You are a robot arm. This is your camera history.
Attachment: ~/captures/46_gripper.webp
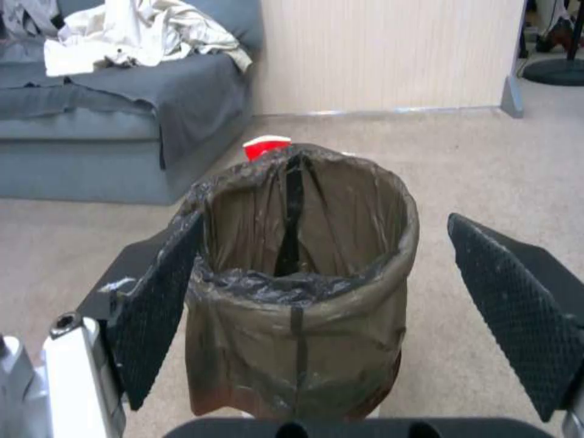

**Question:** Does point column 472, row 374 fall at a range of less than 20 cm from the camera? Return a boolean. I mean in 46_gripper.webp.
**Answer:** False

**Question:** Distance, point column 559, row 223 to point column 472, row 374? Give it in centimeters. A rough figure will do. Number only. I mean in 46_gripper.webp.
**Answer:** 46

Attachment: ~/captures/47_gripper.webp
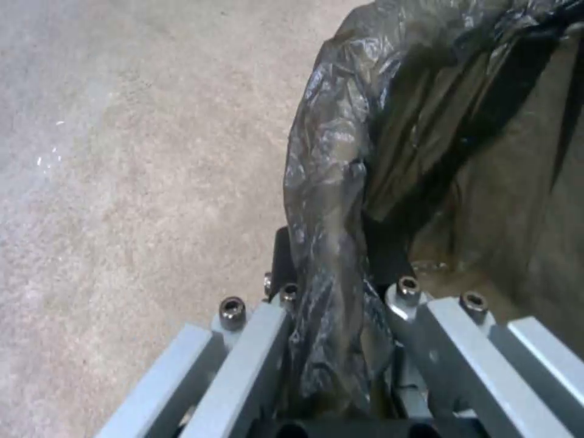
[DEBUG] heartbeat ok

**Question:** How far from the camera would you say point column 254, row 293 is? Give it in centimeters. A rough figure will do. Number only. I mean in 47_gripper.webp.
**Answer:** 31

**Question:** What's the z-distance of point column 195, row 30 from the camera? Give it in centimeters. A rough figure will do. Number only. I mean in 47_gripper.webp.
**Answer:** 46

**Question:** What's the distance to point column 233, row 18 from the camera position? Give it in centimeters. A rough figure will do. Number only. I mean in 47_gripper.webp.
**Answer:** 48

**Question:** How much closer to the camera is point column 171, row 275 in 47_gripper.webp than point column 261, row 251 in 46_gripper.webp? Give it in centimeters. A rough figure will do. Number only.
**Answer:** 13

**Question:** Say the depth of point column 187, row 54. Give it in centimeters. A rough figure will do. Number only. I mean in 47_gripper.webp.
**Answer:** 44

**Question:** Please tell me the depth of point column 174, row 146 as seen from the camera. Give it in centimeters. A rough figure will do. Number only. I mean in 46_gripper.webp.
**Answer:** 84

